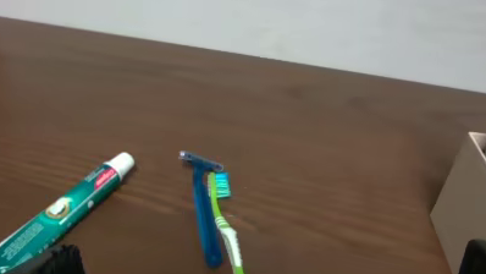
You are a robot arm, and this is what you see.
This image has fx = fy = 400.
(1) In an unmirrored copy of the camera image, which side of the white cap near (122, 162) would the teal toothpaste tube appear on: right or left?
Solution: Left.
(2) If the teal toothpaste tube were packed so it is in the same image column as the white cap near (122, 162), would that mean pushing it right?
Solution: Yes.
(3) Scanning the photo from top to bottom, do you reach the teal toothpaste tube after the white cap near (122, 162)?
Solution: Yes.
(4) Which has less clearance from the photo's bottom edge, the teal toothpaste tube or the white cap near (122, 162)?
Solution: The teal toothpaste tube.
